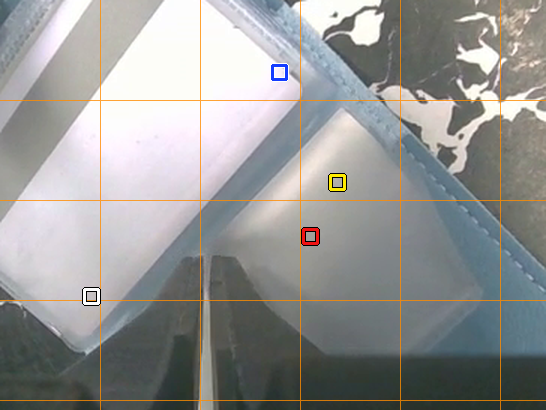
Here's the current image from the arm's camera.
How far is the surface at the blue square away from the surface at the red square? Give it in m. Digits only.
0.037
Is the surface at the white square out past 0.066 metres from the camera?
yes
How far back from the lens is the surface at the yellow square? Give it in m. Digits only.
0.144
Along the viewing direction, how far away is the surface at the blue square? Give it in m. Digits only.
0.140
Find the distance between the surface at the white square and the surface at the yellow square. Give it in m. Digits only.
0.067
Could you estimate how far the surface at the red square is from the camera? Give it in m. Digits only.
0.147
